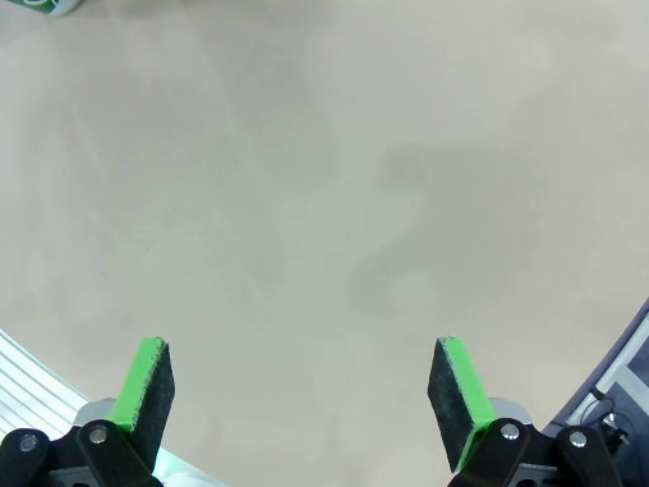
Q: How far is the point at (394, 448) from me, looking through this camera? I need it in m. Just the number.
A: 0.376
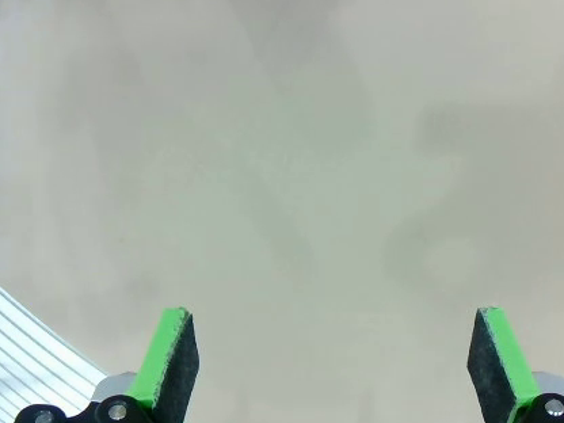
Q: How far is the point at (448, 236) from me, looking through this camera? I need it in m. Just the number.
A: 0.323
